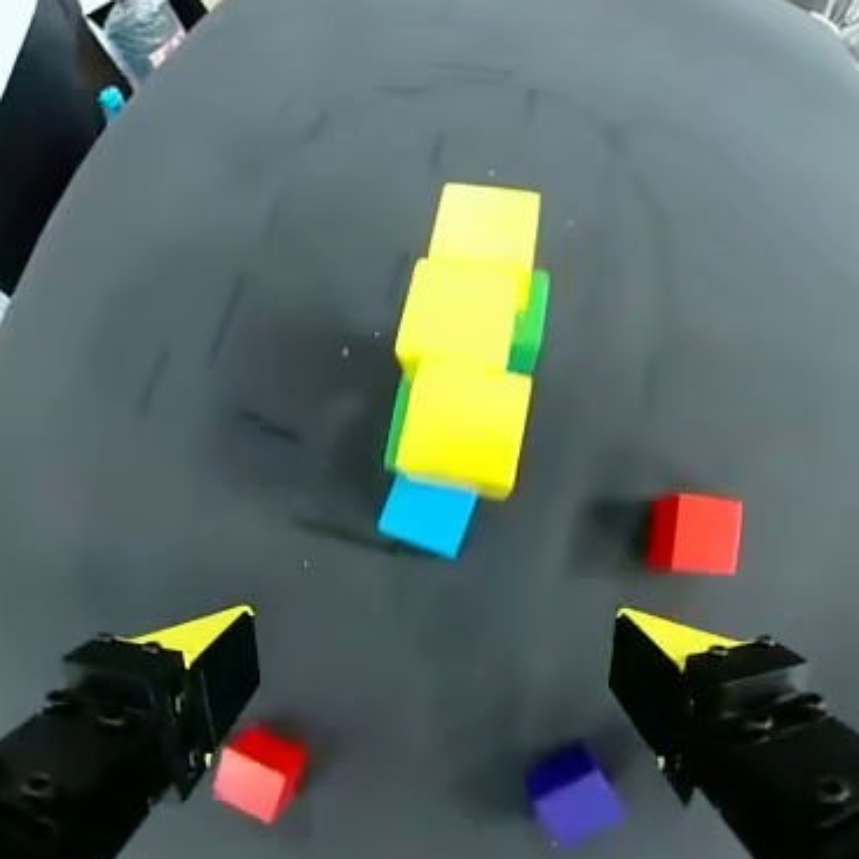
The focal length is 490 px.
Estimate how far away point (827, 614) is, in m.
0.181
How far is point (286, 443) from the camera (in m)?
0.221
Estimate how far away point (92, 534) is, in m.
0.219
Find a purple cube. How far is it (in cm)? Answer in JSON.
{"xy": [574, 799], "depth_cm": 15.0}
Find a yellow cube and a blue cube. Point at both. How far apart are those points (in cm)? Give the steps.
Yellow cube: at (464, 415), depth ≈ 12.6 cm
Blue cube: at (427, 518), depth ≈ 17.9 cm
Offset in the image plane ≈ 3.7 cm
Depth offset = 17.9 − 12.6 = 5.3 cm
Total distance = √(offset in the image plane² + depth offset²) = √(3.7² + 5.3²) = 6.5 cm
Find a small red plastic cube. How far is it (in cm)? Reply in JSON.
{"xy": [698, 530], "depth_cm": 17.0}
